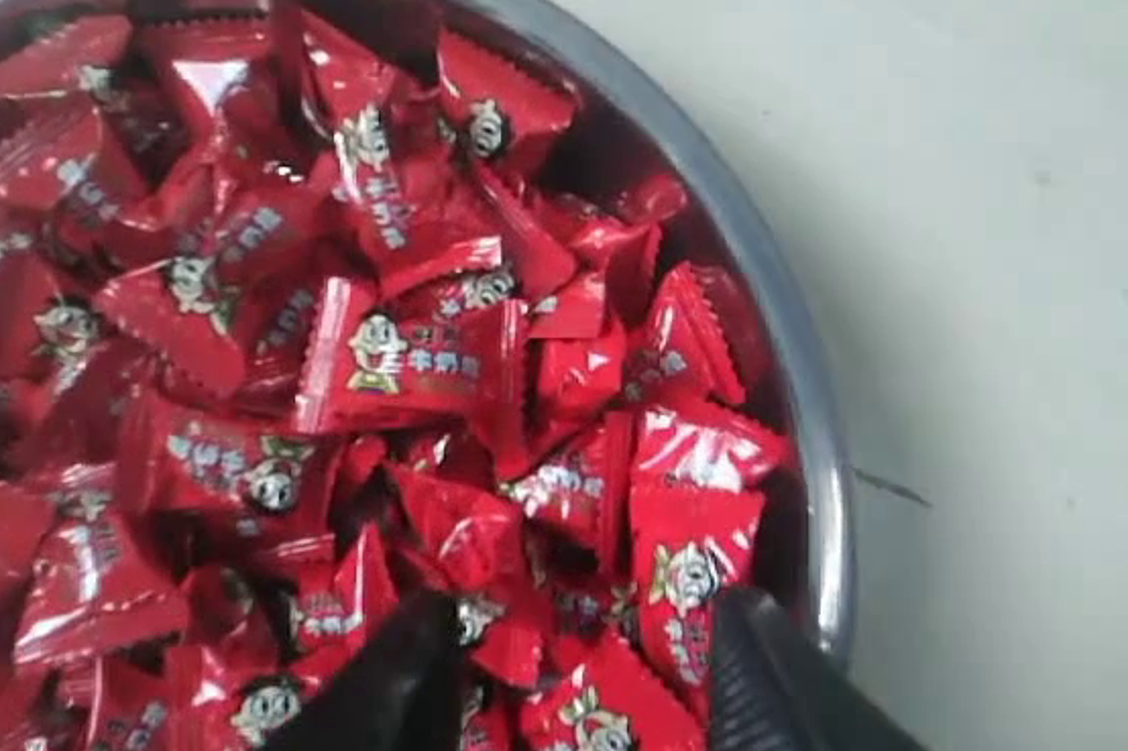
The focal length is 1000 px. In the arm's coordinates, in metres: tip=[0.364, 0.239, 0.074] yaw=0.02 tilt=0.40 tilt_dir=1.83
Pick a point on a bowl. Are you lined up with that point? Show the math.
Bowl: pixel (632, 135)
Where the gripper would land: (618, 571)
Offset right in the picture ~ 0.001 m
Offset up in the picture ~ 0.083 m
Picture right, in the arm's axes = (cos(yaw), sin(yaw)) = (cos(0.02), sin(0.02)) = (1.000, 0.020)
Picture up, in the arm's axes = (-sin(yaw), cos(yaw)) = (-0.020, 1.000)
Move = offset right * picture right + offset up * picture up = 0.001 * (1.000, 0.020) + 0.083 * (-0.020, 1.000) = (-0.001, 0.083) m
Target = tip + move = (0.364, 0.239) + (-0.001, 0.083) = (0.363, 0.322) m
Length of the move = sqrt((-0.001)**2 + 0.083**2) = 0.083 m
Lined up (within 0.02 m)? 0.083 >= 0.02, so no
